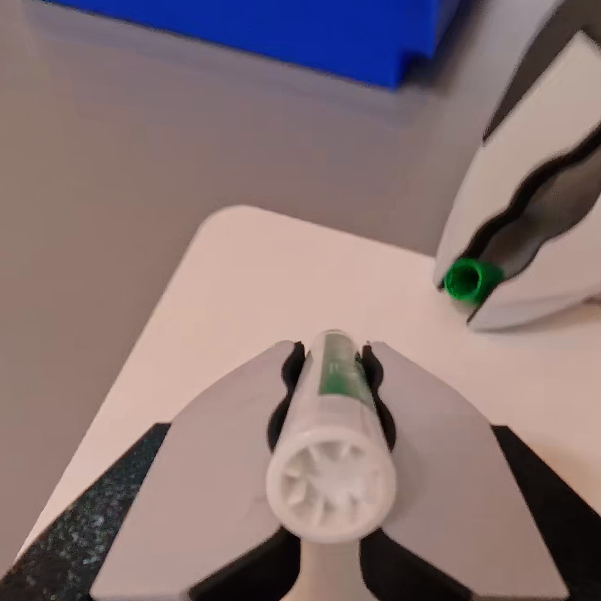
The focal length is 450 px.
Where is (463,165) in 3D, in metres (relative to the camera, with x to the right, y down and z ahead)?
(0.084, -0.065, 0.239)

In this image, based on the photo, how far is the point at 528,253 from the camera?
210 millimetres

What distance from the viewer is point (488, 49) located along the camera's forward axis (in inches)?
10.91

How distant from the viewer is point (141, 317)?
21.9cm

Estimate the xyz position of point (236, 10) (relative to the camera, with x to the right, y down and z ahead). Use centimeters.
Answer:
(-3.2, -14.8, 27.5)

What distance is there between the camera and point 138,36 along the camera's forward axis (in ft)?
1.041

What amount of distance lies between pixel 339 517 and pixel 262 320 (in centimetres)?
15.2

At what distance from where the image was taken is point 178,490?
0.075 meters

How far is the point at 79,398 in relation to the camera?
20.1 cm

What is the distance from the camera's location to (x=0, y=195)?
10.52 inches

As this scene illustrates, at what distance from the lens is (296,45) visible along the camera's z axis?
0.275 m

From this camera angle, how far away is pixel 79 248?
24.3 centimetres

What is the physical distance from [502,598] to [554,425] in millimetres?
138

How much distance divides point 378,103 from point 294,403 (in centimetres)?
22.6

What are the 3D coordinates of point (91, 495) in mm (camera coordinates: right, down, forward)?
(-36, 34, 74)
